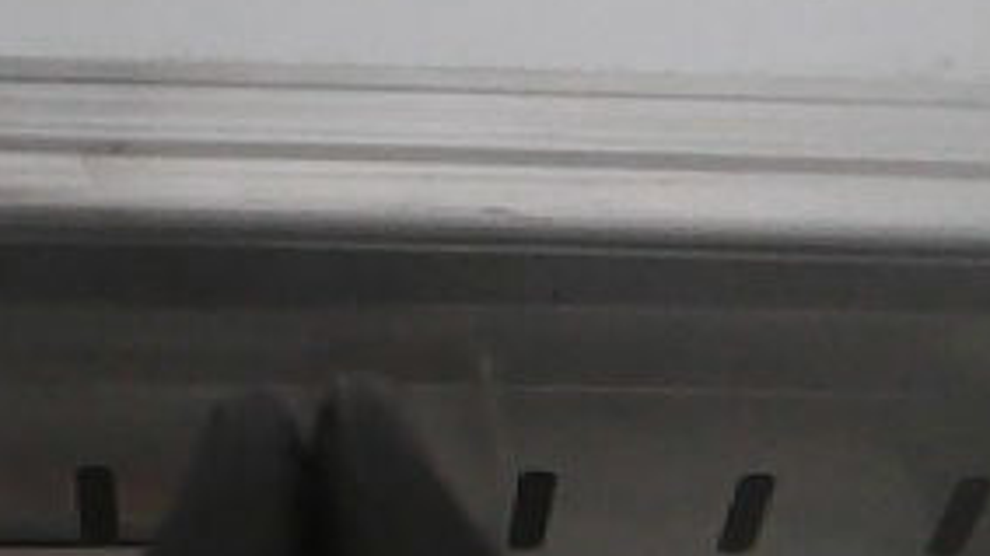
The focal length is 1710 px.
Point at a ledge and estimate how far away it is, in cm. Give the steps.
Location: (306, 124)
Endpoints: (298, 226), (302, 76)
Size in the image = √((302 − 298)² + (226 − 76)²) = 150 px
Actual size ≈ 1.7 cm
Depth = focal length × actual size ÷ size in the image = 1710 × 1.7 ÷ 150 = 19.4 cm
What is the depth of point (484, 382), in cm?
27.7
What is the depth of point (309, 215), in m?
0.19
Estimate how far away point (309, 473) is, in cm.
9.9
